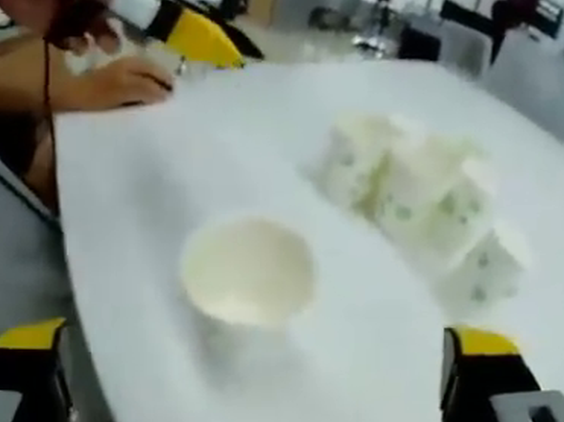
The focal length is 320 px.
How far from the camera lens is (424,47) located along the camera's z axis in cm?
345.9

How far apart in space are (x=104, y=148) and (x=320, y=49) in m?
4.129

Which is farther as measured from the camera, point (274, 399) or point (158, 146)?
point (158, 146)

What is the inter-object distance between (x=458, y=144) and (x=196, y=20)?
0.293 m

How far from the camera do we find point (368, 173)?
309 mm

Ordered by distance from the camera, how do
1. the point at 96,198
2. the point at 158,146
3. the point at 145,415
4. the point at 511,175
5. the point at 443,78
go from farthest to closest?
1. the point at 443,78
2. the point at 511,175
3. the point at 158,146
4. the point at 96,198
5. the point at 145,415

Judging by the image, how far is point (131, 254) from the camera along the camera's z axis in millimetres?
250

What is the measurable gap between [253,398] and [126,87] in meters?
0.445

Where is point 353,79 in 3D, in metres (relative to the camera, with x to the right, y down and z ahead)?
(0.167, -0.294, 0.678)

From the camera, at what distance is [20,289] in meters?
0.175

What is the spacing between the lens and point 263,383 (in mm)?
191

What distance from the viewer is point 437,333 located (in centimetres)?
23.4

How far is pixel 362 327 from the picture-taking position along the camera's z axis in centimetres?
23.3

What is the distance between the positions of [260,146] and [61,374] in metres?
0.361

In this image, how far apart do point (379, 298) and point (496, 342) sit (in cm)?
17.6

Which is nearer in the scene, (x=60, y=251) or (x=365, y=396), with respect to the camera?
(x=365, y=396)

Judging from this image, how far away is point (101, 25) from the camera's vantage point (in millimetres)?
208

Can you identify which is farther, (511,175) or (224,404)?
(511,175)

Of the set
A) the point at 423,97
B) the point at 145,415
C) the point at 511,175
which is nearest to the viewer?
the point at 145,415

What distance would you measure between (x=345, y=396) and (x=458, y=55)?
205.4 centimetres

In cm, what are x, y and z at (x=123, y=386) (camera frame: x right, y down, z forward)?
(-9.9, 11.7, 16.9)

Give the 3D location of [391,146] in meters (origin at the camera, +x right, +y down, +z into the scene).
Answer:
(0.102, -0.058, 0.283)

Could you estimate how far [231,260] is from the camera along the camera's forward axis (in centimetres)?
17.6
